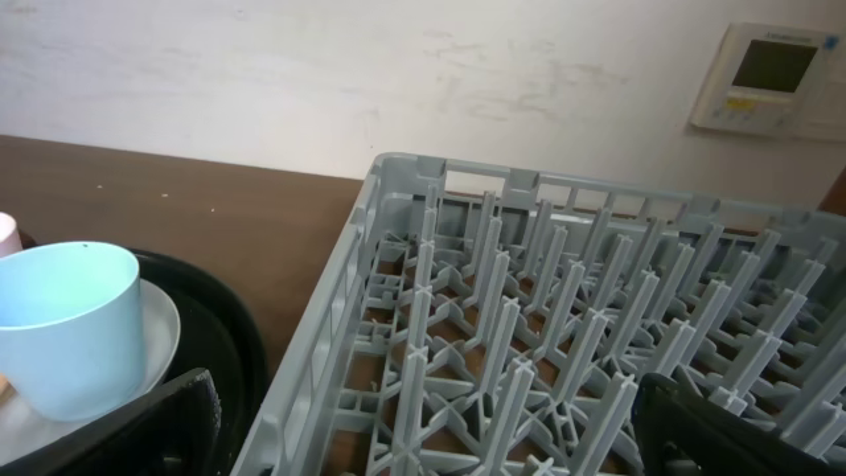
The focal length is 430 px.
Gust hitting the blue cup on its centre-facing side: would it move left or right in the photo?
left

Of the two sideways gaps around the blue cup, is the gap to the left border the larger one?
no

